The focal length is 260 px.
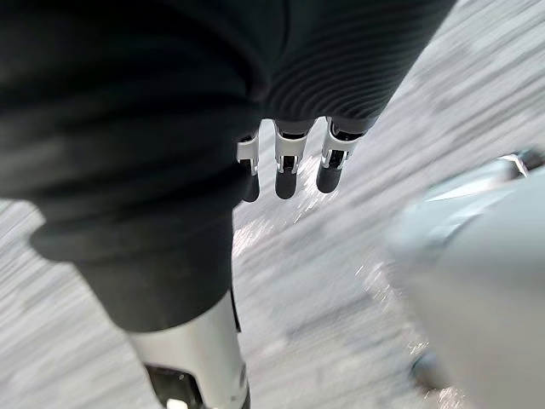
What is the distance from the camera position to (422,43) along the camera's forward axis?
0.070 metres

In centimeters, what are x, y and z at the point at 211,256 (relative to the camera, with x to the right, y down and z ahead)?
(-1.3, 1.0, 6.2)

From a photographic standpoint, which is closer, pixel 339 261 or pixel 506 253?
pixel 506 253

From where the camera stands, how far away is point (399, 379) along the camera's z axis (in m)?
0.466

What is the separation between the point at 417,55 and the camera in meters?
0.076

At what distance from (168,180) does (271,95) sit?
0.046 m

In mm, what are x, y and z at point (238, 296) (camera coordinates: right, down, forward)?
(-63, 184, 585)

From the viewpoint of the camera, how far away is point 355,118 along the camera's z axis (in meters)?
0.108

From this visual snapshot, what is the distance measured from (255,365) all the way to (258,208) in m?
0.339

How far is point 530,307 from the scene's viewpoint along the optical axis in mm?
138

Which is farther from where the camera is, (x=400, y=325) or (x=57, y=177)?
(x=400, y=325)

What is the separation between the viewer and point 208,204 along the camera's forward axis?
56 mm

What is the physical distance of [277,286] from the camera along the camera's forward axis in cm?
55.7

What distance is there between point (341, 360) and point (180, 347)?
0.529 meters

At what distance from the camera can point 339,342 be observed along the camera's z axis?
505mm

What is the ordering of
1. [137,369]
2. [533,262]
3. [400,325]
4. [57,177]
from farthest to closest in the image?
[137,369] > [400,325] > [533,262] > [57,177]

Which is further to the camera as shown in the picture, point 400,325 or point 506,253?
point 400,325

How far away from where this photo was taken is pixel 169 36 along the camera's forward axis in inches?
1.50

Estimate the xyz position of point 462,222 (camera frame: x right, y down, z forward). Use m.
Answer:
(0.138, 0.005, 0.181)

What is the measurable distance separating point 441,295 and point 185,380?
184 millimetres

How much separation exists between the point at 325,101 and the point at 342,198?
0.473 m

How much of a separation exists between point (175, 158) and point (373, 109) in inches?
3.36

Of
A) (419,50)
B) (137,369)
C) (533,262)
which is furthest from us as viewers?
(137,369)
